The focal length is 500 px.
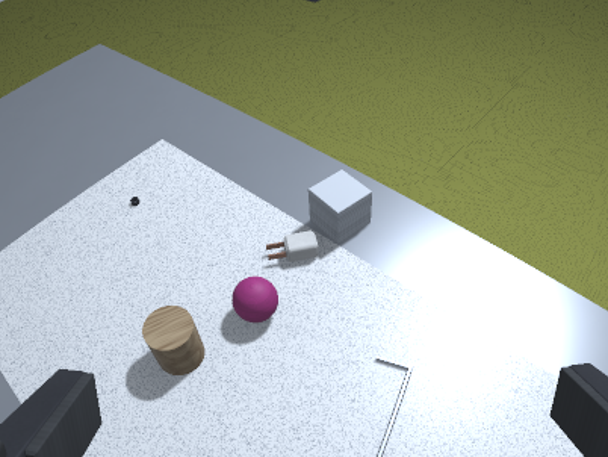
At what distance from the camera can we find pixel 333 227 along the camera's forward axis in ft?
1.572

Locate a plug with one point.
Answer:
(295, 247)

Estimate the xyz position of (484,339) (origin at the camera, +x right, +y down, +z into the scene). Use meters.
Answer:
(0.155, 0.096, 0.406)

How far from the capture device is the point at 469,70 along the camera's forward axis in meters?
2.185

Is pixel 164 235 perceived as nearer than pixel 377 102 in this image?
Yes

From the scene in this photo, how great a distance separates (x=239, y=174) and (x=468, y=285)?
27.9cm

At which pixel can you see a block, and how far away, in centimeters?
[341, 206], 46.3 centimeters

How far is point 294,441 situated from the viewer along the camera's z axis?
1.174 feet

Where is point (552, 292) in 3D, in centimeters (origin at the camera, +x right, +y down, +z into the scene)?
(23.4, 6.2, 43.3)

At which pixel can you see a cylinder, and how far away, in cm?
(174,339), 37.4 cm

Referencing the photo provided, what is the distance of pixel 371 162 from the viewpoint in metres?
1.762

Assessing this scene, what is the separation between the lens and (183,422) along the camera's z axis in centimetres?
37.0

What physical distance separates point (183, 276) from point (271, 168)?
17.1 cm

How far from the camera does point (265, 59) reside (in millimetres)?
2327

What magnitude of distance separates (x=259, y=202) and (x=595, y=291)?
1229 mm

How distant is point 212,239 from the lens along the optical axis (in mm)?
501

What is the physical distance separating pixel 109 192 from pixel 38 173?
130 millimetres

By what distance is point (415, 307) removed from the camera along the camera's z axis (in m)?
0.434

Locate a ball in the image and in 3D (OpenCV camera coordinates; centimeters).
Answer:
[254,298], at (-4.0, 5.7, 40.6)
